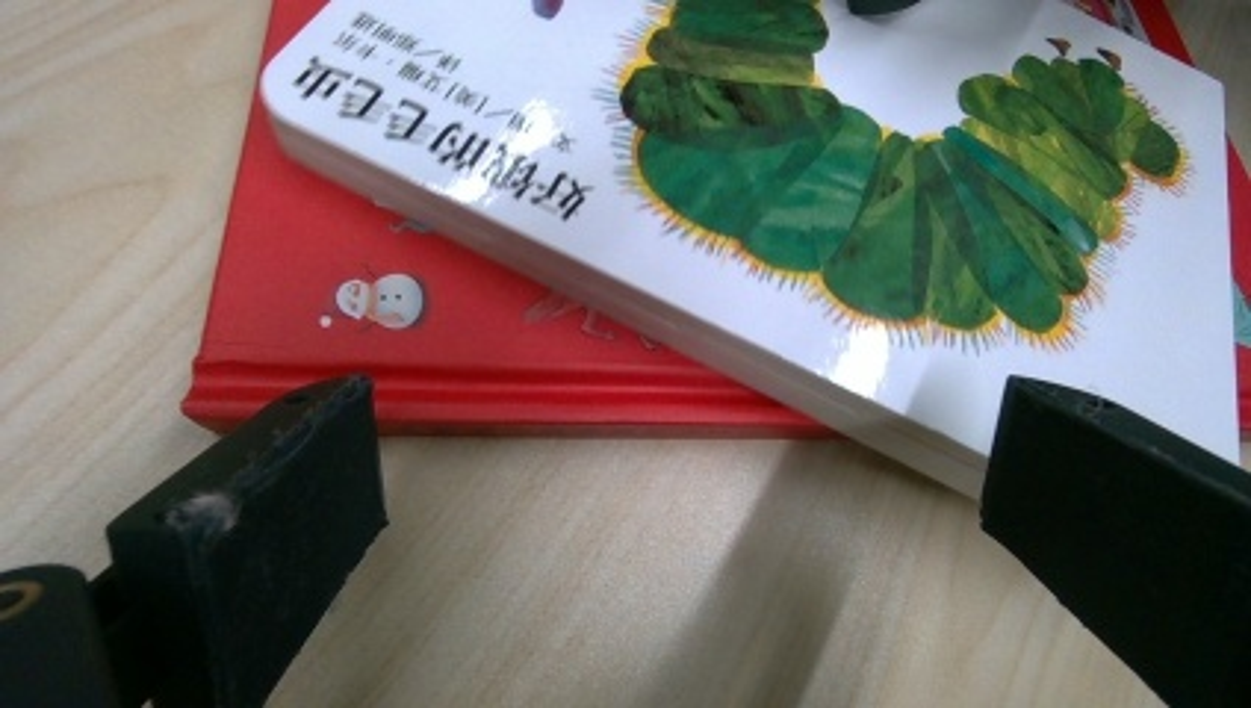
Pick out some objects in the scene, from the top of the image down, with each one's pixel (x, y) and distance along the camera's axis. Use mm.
- white caterpillar book: [868, 225]; 116 mm
- red hardcover book: [314, 281]; 103 mm

